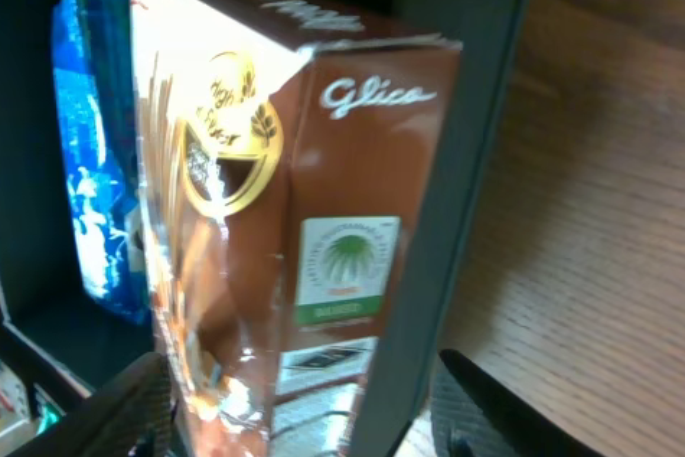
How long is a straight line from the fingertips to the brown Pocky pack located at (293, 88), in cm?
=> Around 6 cm, I'd say.
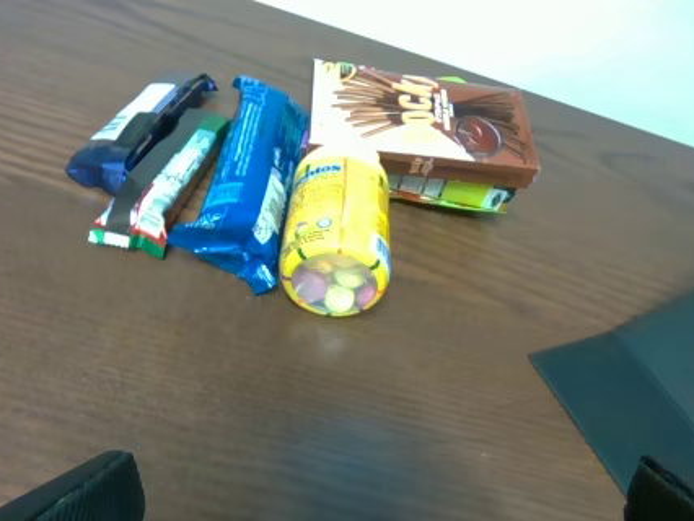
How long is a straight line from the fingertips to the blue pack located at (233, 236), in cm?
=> Around 19 cm, I'd say.
